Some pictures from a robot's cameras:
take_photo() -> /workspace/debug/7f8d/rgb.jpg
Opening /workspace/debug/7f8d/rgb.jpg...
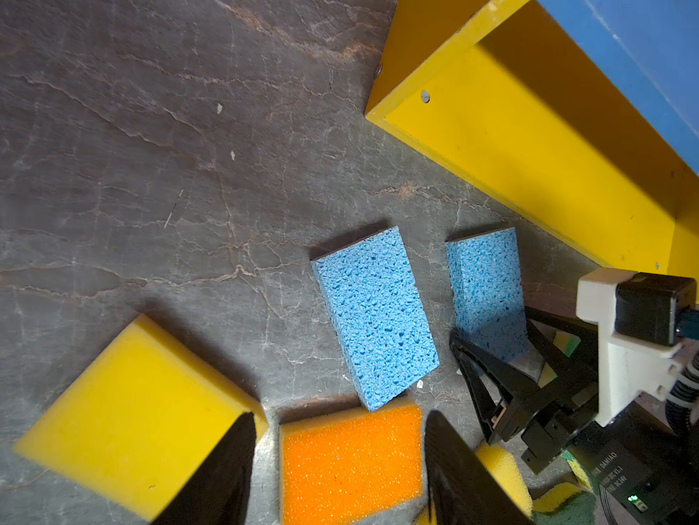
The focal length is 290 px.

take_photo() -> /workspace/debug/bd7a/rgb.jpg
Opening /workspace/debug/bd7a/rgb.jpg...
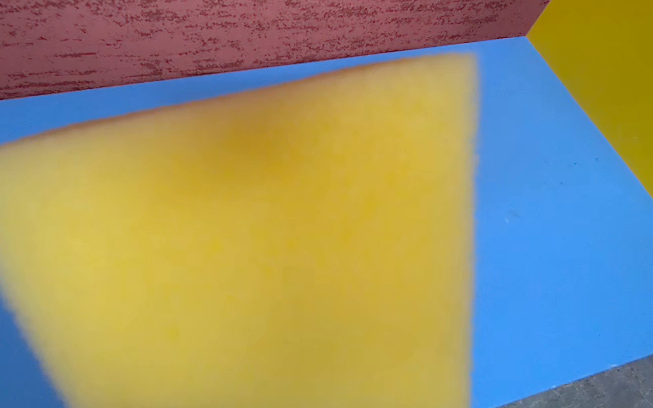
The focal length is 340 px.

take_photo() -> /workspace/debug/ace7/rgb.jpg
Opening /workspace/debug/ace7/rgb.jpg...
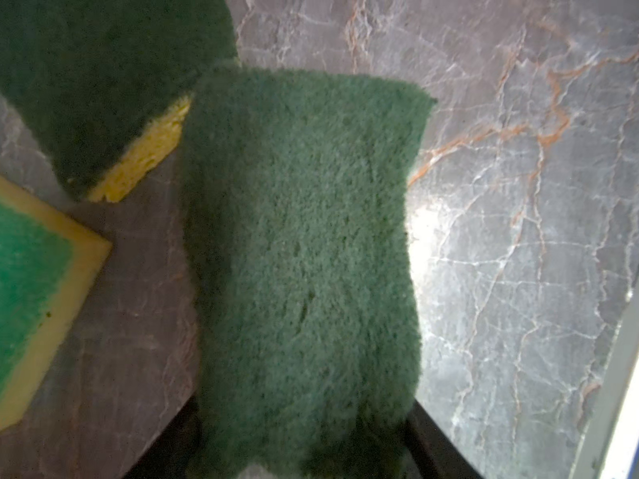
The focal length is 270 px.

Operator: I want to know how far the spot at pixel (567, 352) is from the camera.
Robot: Approximately 11 cm.
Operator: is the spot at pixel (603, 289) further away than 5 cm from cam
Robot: Yes.
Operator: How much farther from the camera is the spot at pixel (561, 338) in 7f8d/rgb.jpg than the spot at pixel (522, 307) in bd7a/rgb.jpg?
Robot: 17 cm.
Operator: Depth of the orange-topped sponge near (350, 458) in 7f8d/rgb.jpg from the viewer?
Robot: Approximately 22 cm.
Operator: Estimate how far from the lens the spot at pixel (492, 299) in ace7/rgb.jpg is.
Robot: Approximately 10 cm.
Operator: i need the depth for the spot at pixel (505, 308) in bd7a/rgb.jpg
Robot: Approximately 17 cm.
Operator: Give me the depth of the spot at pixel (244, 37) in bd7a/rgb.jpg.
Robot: Approximately 34 cm.
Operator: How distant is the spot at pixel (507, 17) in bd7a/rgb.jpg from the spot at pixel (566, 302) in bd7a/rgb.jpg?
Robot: Approximately 35 cm.
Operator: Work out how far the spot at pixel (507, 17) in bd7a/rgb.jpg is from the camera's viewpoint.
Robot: Approximately 42 cm.
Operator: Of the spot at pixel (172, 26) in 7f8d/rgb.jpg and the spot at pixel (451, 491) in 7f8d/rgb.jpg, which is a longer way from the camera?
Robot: The spot at pixel (172, 26) in 7f8d/rgb.jpg.
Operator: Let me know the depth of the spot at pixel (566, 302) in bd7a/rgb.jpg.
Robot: Approximately 17 cm.
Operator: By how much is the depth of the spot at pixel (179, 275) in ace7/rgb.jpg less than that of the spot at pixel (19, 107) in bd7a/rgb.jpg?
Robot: 8 cm.
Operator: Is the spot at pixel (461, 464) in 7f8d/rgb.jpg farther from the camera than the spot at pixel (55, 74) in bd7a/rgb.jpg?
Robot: No.
